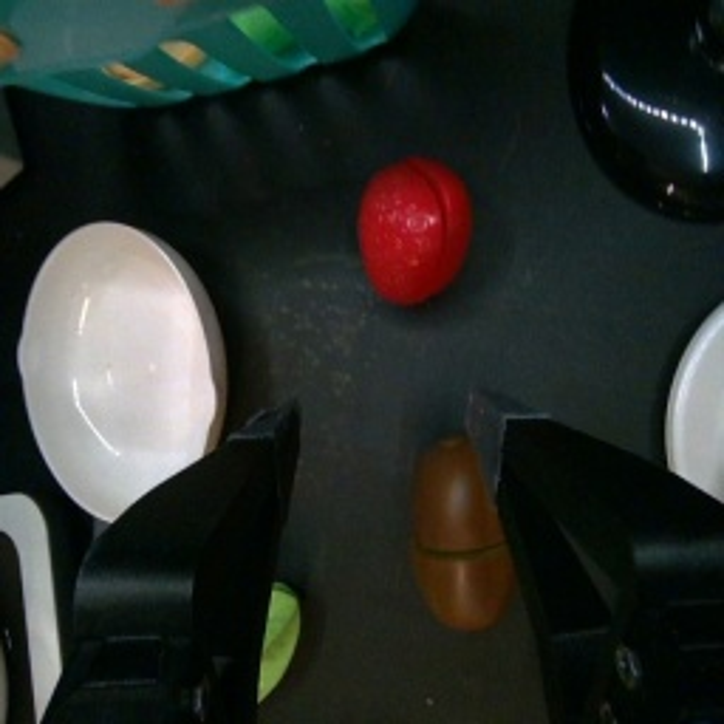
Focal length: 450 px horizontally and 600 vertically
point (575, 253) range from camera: 186 millimetres
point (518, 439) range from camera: 109 millimetres
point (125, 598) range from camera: 70 millimetres
